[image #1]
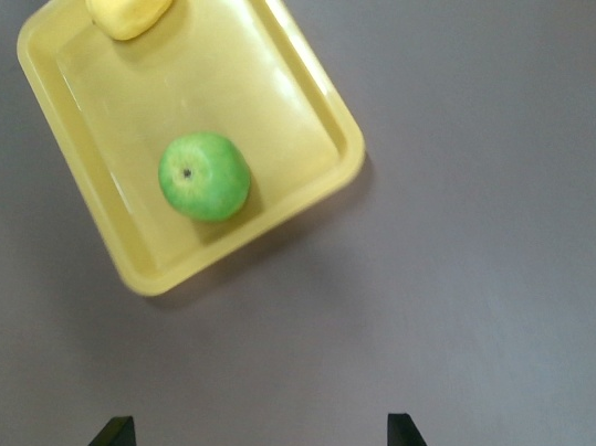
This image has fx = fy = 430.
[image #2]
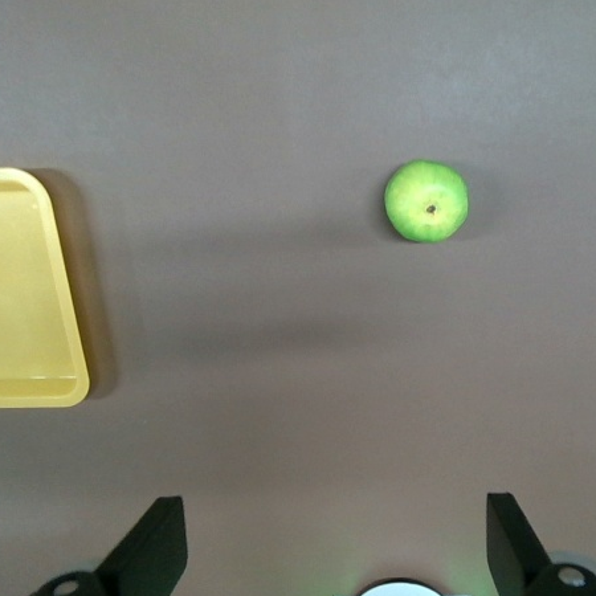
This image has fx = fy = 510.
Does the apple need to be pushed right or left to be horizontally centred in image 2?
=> left
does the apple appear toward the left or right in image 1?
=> left
